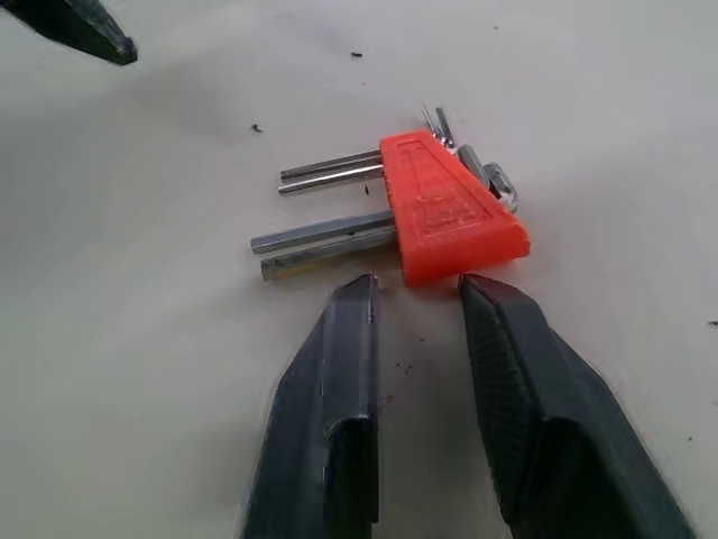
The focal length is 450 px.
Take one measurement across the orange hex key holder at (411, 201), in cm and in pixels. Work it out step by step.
True span ≈ 6.8 cm
Opposite edges: (251, 247), (505, 175)
Span in the image = √((505 - 251)² + (247 - 175)²) = 264 px
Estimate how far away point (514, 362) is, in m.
0.066
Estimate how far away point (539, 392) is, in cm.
6.1
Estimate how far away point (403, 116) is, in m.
0.139
